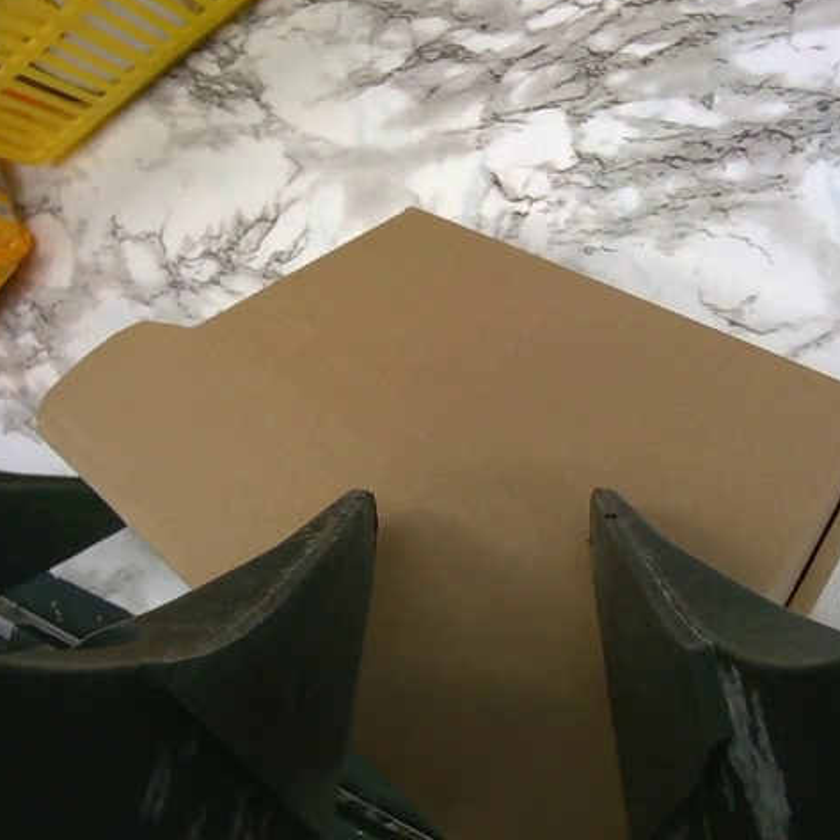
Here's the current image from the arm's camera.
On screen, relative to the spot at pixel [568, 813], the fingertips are higher.
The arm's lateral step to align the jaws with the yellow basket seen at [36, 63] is 25.8 centimeters left.
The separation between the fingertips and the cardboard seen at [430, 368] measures 6.0 centimeters.
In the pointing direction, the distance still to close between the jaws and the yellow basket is 32.4 centimeters.
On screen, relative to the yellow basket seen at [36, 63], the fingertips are lower.
